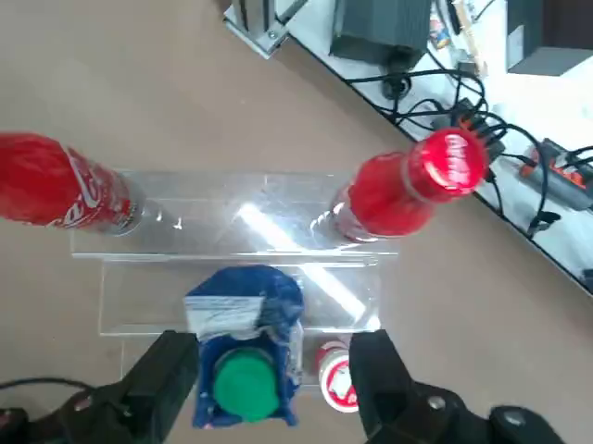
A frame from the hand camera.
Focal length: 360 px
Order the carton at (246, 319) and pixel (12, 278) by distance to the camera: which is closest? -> carton at (246, 319)
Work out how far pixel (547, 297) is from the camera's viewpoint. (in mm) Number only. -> 487
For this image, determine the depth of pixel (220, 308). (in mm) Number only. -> 175
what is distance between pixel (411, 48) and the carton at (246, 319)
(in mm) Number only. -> 414
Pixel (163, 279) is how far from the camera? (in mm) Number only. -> 453
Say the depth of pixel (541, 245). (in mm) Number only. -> 491
